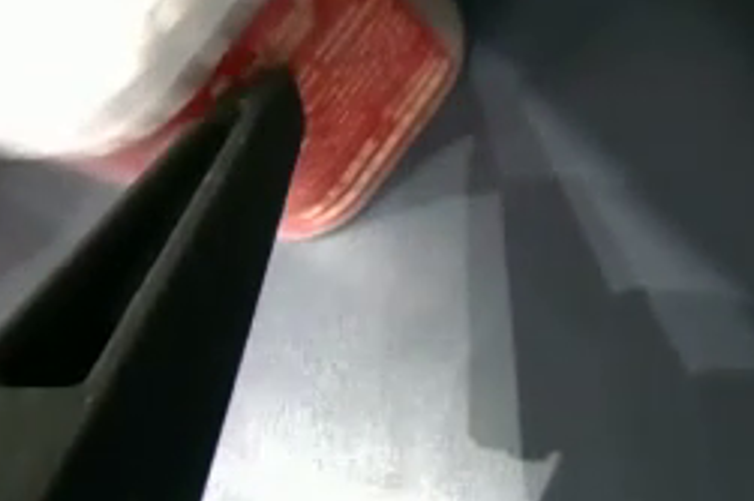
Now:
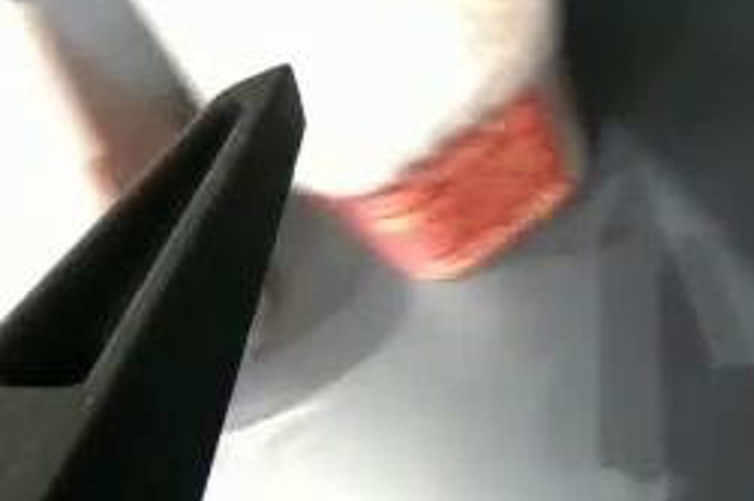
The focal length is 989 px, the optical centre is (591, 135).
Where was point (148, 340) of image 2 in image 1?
on the gripper
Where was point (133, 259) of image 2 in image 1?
on the gripper
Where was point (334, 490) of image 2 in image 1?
hidden
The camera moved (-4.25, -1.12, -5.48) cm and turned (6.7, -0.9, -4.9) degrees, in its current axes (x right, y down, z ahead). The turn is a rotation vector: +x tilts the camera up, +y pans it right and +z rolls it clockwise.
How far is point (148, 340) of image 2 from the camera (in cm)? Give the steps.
Same point in image 1: it moves with the camera, so can't triangulate
Estimated depth: about 8.3 cm
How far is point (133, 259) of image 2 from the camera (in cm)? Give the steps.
Same point in image 1: it moves with the camera, so can't triangulate
Estimated depth: about 9.2 cm
